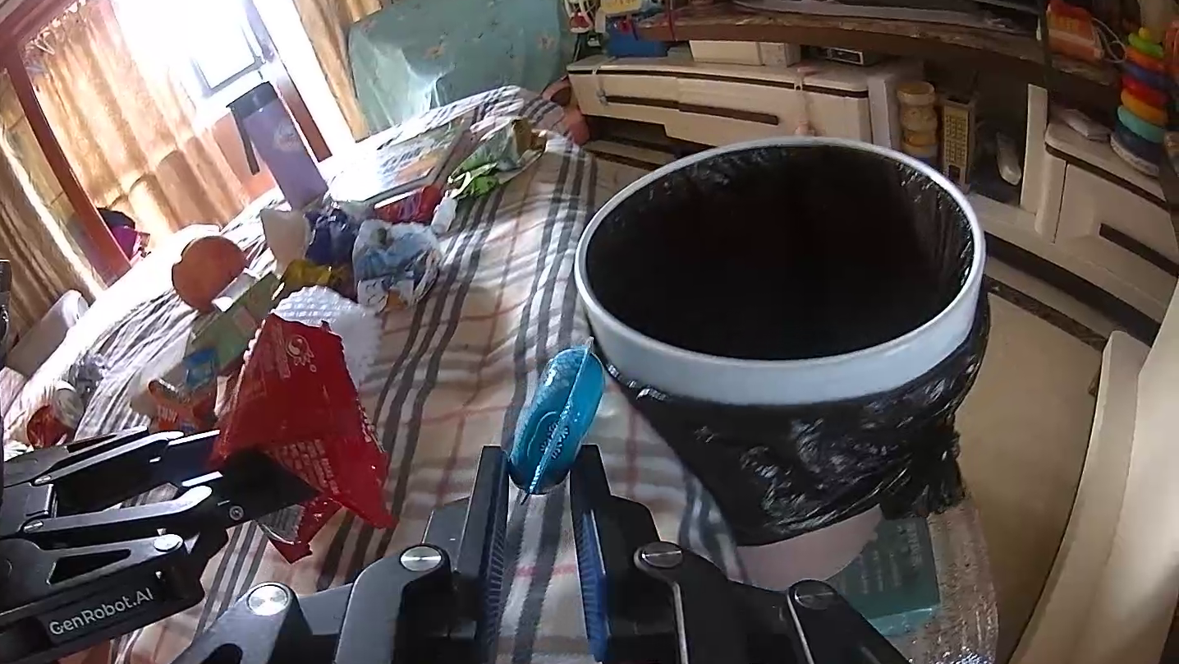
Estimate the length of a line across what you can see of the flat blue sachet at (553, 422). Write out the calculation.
Actual size ≈ 3.8 cm
Opposite edges: (521, 490), (590, 348)
Size in the image = √((590 - 521)² + (490 - 348)²) = 158 px
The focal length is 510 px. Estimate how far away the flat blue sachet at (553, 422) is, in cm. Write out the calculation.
Distance from the camera = focal length × actual size / size in the image = 510 × 3.8 / 158 = 12.3 cm
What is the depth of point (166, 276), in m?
1.46
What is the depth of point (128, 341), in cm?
53.6
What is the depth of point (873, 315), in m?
0.26
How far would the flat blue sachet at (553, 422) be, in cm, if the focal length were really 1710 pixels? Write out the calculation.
Distance from the camera = focal length × actual size / size in the image = 1710 × 3.8 / 158 = 41.1 cm
